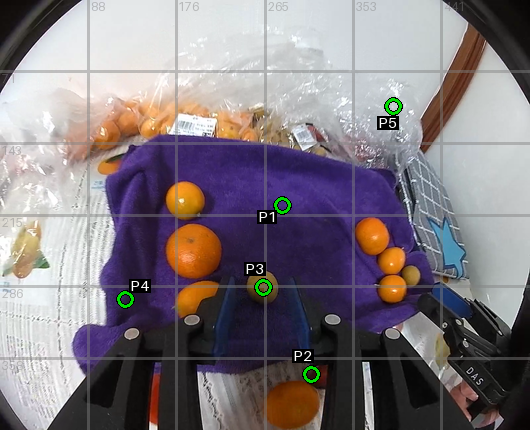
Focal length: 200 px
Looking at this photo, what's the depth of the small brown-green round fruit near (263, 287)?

roughly 145 millimetres

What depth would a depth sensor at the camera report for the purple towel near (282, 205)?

roughly 221 millimetres

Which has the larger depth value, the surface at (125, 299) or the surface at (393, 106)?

the surface at (393, 106)

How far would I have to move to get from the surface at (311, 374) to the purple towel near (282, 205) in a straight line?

roughly 170 millimetres

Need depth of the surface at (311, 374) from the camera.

roughly 130 millimetres

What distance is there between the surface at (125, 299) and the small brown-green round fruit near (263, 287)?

roughly 97 millimetres

